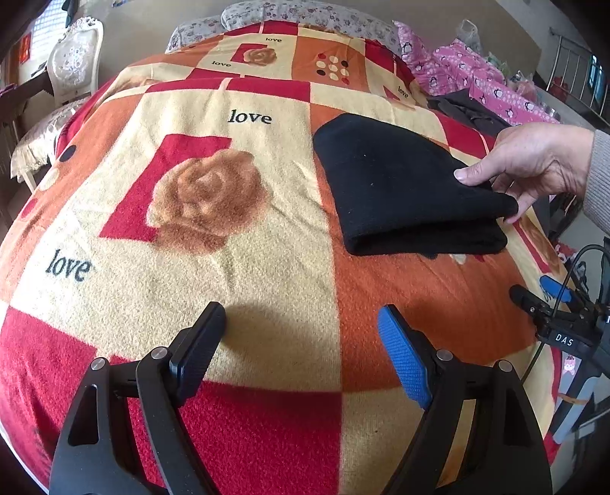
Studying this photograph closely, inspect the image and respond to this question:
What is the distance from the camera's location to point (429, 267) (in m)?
0.169

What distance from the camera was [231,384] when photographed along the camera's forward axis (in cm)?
9.5

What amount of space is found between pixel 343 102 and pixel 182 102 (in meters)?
0.235

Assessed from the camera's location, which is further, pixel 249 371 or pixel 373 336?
pixel 373 336

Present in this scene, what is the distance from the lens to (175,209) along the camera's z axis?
0.532ft

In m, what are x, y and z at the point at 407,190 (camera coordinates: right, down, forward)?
(0.078, -0.042, 0.157)

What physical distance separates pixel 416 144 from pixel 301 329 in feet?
0.621

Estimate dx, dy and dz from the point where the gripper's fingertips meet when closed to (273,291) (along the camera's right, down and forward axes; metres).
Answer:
(-0.016, -0.010, 0.003)

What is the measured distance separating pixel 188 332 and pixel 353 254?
0.379ft

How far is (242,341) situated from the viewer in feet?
0.363

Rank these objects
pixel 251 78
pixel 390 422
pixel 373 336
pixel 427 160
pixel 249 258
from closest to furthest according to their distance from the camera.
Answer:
pixel 390 422, pixel 373 336, pixel 249 258, pixel 427 160, pixel 251 78

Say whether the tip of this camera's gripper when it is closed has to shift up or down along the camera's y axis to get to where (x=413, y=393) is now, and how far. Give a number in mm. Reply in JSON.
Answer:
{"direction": "down", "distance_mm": 17}

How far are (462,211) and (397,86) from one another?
851mm

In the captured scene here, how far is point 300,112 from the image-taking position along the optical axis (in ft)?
0.896

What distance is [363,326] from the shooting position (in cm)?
12.8

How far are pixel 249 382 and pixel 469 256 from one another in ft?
0.718

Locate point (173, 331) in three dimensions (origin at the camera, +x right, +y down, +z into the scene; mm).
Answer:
(-69, 45, 106)

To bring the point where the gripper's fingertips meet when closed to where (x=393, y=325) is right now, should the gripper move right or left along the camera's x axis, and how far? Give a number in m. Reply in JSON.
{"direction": "right", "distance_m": 0.043}

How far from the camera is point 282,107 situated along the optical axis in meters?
0.271

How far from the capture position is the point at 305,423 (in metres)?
0.088

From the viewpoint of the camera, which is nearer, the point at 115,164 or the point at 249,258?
the point at 249,258

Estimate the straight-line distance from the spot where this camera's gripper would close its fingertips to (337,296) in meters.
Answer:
0.024

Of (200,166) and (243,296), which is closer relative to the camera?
(243,296)

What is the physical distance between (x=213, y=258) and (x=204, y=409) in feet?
0.294

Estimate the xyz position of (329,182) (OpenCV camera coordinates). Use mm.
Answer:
(24, -56, 194)

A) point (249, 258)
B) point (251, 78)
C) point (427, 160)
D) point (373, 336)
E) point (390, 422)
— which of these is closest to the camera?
point (390, 422)

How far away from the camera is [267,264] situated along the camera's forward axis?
0.145m
